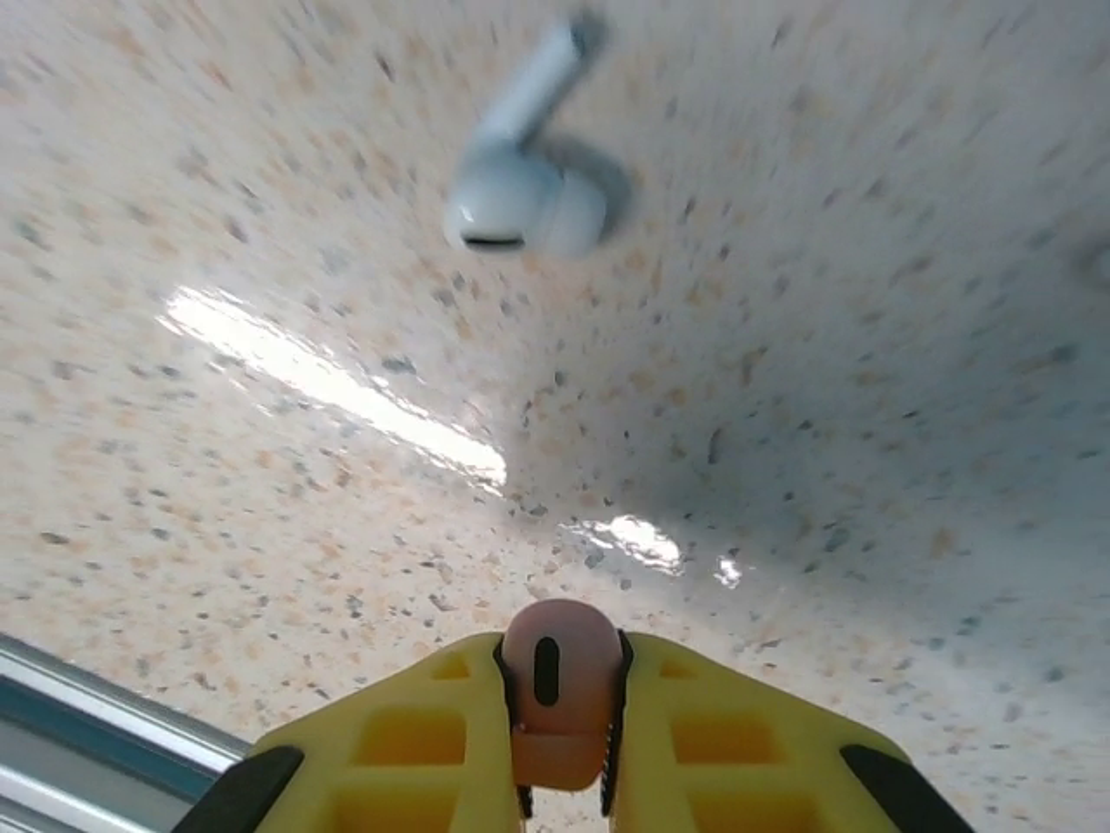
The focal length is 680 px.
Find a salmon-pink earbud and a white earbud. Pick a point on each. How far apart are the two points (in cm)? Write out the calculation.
Salmon-pink earbud: at (561, 649), depth: about 7.9 cm
White earbud: at (510, 203), depth: about 9.1 cm
Gap in the image plane: about 5.6 cm
Depth gap = 9.1 - 7.9 = 1.2 cm
Straight-line distance = sqrt(gap in the image plane^2 + depth gap^2) = sqrt(5.6^2 + 1.2^2) = 5.7 cm
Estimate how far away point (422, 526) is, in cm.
12.4
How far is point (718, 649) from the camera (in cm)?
12.4
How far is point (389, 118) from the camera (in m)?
0.101
